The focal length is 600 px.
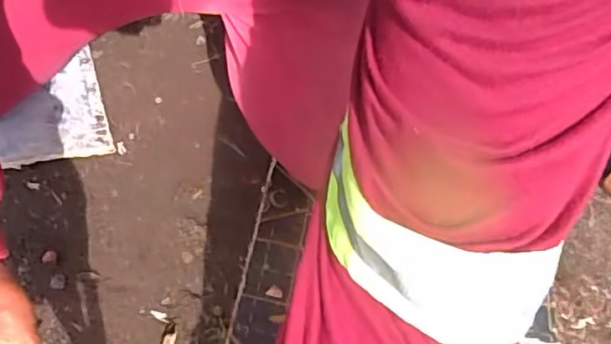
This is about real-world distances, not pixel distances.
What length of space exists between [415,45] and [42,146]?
18.15 inches

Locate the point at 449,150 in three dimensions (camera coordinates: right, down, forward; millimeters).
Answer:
(47, -7, 202)

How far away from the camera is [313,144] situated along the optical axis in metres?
0.461

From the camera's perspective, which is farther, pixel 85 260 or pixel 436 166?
pixel 85 260

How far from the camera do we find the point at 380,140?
219mm

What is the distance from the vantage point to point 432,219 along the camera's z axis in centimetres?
21.7

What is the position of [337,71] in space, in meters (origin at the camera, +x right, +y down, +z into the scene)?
(0.022, -0.072, 0.433)

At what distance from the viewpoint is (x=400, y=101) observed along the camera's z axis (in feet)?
0.688

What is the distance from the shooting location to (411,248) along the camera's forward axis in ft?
0.730

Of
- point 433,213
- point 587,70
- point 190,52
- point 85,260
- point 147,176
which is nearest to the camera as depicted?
point 587,70

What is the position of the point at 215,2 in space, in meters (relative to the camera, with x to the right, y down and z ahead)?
(-0.071, -0.134, 0.468)

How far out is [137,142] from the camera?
610 millimetres

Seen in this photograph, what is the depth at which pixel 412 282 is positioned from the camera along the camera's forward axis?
229 mm

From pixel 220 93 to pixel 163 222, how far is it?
0.179 meters

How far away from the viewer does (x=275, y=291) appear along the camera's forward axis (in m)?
0.485

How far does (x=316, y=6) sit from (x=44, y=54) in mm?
246

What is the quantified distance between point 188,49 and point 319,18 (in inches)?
12.34

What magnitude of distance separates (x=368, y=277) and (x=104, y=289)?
0.335m

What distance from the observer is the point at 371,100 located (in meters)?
0.222

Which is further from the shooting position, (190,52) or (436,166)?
(190,52)

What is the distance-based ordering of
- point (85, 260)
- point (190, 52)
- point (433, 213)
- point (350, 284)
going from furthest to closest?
point (190, 52) > point (85, 260) > point (350, 284) > point (433, 213)

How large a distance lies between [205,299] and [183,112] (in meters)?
0.219

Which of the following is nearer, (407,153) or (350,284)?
(407,153)
